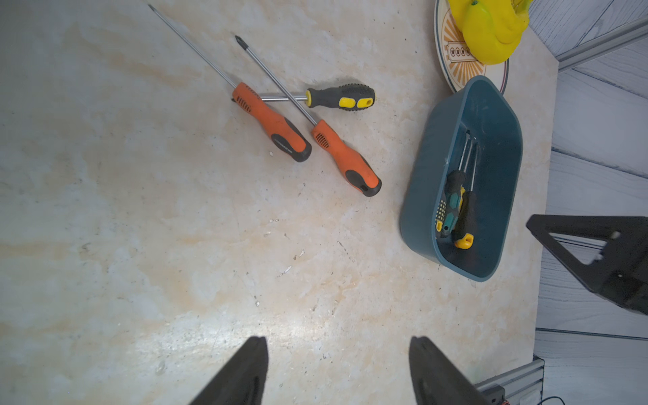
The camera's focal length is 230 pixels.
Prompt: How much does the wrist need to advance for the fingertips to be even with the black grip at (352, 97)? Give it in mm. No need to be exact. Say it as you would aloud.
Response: two hundred fourteen millimetres

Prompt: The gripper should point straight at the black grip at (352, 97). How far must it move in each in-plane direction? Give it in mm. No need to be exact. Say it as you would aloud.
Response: right twenty-four millimetres and up eighty-one millimetres

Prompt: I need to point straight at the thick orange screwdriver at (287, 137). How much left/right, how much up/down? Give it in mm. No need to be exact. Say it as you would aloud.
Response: left forty-one millimetres and up fifty-one millimetres

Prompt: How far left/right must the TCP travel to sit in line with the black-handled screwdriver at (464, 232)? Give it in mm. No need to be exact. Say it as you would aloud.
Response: right one hundred ninety-six millimetres

